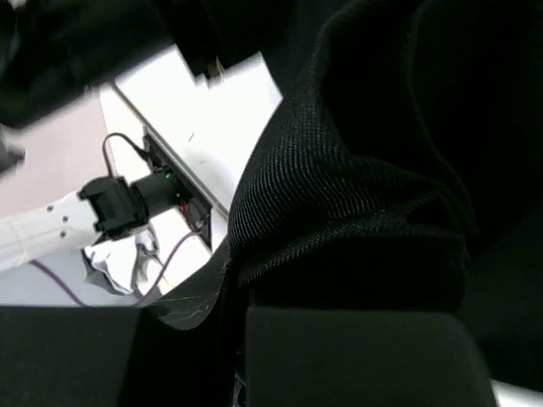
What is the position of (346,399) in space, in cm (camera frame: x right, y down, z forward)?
(0.6, 1.5, 3.0)

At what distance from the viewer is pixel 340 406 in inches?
1.18

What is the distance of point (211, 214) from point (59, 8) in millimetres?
380

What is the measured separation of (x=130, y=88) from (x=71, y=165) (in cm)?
30.6

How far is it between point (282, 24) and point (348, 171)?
0.187m

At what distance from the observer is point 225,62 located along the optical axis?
0.226 m

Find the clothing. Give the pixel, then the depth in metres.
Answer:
[405,99], 0.101 metres

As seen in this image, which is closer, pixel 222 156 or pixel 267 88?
pixel 267 88

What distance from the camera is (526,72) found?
5.55 inches

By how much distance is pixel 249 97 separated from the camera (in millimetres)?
363

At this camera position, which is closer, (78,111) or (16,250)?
(16,250)

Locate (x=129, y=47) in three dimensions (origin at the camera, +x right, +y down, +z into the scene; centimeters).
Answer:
(-7.5, -8.2, 20.2)

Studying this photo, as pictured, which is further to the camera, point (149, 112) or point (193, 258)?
point (193, 258)

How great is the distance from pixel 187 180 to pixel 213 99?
0.579ft

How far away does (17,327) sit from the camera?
0.108 ft

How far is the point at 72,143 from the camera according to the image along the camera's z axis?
78.6 cm

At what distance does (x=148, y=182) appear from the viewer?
1.873ft

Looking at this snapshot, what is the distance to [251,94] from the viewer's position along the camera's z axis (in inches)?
14.06
